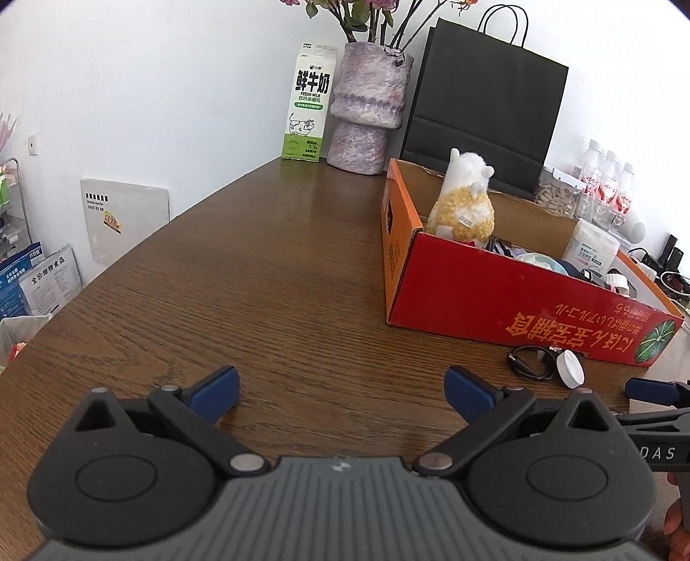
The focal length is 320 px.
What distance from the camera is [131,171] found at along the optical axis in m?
0.73

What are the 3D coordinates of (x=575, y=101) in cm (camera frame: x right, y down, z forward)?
(49.8, -40.1, 46.3)

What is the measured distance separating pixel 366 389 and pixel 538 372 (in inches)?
5.31

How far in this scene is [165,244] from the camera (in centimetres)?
25.3

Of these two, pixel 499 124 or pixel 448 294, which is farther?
pixel 499 124

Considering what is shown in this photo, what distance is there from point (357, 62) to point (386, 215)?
326mm

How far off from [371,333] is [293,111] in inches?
18.77

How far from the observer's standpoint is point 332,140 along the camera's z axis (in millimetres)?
554

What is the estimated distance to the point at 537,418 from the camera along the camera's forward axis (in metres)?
0.08

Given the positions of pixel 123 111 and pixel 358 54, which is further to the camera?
pixel 123 111

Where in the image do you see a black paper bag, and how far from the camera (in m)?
(483, 99), 0.441 m

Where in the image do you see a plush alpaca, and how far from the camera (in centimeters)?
(464, 207), 25.5 centimeters

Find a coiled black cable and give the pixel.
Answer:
(531, 365)

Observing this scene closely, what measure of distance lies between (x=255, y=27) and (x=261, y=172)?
38.7 centimetres

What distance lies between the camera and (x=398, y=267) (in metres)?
0.20

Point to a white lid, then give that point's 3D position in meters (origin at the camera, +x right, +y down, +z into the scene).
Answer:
[570,368], at (0.168, 0.058, 0.188)

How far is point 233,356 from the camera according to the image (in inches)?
6.73

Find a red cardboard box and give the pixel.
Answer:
(496, 298)

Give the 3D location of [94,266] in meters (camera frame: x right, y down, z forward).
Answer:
(-0.945, -0.084, 0.961)

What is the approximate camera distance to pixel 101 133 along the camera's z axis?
2.213 feet

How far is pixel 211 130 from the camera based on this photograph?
64.7 centimetres

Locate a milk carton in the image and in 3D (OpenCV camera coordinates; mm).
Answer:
[307,104], at (-62, -331, 509)
